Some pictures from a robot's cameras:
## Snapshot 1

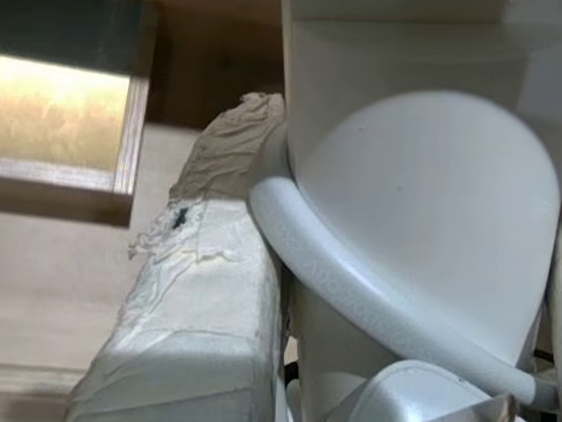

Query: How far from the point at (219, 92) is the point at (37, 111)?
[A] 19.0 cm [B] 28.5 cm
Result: A
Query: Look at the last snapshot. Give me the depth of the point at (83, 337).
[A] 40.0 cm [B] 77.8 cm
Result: B
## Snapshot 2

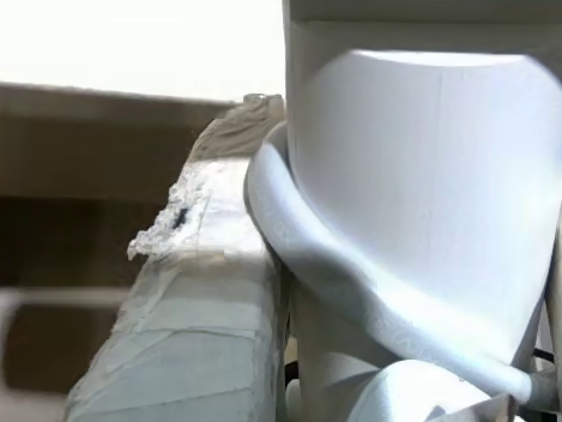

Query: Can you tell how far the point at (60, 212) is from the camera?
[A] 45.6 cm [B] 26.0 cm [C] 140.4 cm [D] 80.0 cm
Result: D
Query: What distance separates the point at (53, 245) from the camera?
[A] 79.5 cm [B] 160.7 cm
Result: A
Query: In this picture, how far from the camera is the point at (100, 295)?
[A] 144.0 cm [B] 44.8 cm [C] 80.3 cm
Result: C
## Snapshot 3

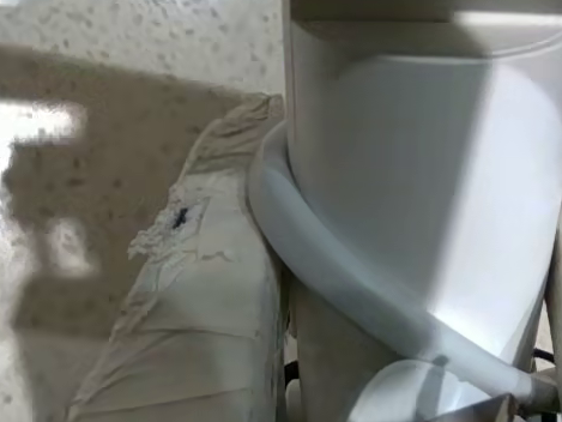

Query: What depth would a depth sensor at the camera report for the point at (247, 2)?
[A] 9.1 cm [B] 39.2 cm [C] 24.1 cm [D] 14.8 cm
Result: C
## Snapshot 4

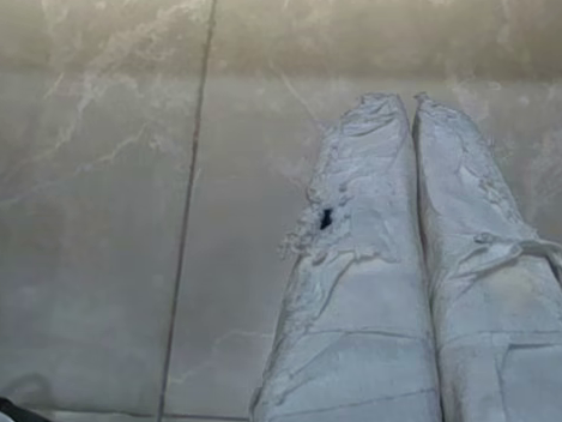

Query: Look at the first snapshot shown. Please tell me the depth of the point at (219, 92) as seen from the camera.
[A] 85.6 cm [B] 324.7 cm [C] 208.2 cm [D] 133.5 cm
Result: A
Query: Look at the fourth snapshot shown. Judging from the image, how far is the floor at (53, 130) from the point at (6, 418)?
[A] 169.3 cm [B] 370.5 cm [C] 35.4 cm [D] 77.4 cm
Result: C
